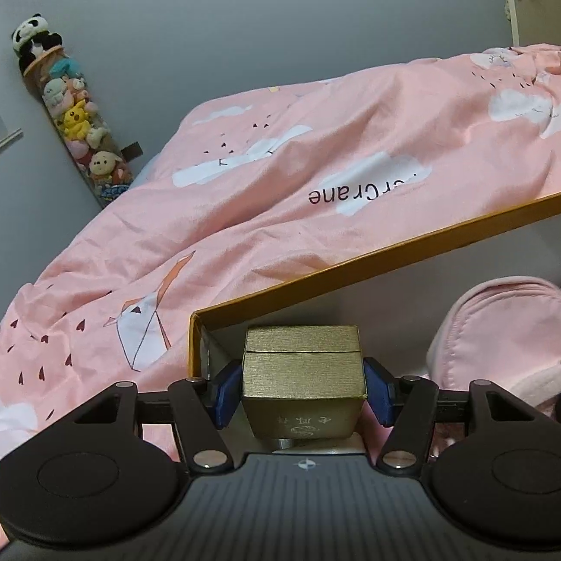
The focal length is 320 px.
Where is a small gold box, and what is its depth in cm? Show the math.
Location: (303, 376)
Edge pixels: (243, 382), (364, 382)
Apparent size = 364 - 243 = 121 px
Actual size: about 4.7 cm
Depth = focal length * actual size / apparent size = 320 * 4.7 / 121 = 12.4 cm
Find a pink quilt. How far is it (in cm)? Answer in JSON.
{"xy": [272, 186], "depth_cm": 32.0}
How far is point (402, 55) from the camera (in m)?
1.138
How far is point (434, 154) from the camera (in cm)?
31.3
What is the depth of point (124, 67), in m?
1.005
